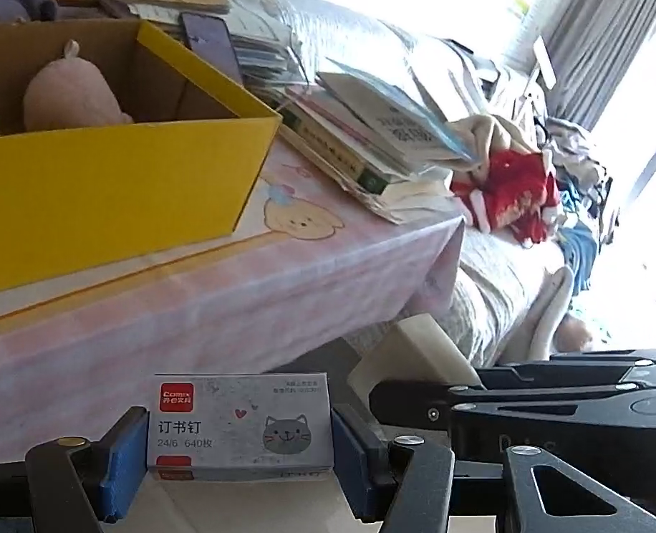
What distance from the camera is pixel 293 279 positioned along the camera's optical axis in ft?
1.560

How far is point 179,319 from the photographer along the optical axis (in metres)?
0.378

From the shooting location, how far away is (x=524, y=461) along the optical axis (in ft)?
0.297

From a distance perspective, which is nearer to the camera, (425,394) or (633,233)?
(425,394)

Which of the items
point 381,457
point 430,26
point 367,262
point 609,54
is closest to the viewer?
point 381,457

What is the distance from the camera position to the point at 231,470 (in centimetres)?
13.2

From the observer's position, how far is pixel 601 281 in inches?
117.47

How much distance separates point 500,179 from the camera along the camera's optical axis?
1.752m

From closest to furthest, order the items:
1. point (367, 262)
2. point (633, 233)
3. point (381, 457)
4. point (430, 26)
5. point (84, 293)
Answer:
1. point (381, 457)
2. point (84, 293)
3. point (367, 262)
4. point (430, 26)
5. point (633, 233)

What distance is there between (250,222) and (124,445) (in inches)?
15.90

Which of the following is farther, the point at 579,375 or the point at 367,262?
the point at 367,262

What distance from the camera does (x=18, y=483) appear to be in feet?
0.254

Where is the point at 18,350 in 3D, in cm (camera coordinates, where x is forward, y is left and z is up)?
(27.9, 18.4, -5.0)

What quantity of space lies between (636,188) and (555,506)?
4064 millimetres

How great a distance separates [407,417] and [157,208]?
0.252 meters

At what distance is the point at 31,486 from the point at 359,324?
0.673 meters

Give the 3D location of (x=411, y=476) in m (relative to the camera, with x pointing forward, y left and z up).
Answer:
(0.088, -0.015, -0.036)

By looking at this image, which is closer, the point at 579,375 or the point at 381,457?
the point at 381,457

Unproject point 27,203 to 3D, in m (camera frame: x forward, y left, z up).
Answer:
(0.273, 0.172, 0.038)

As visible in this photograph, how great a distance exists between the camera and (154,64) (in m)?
0.477

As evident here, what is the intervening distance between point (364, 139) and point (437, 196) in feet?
0.513

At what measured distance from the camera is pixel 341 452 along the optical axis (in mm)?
124

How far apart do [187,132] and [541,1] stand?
3120 millimetres
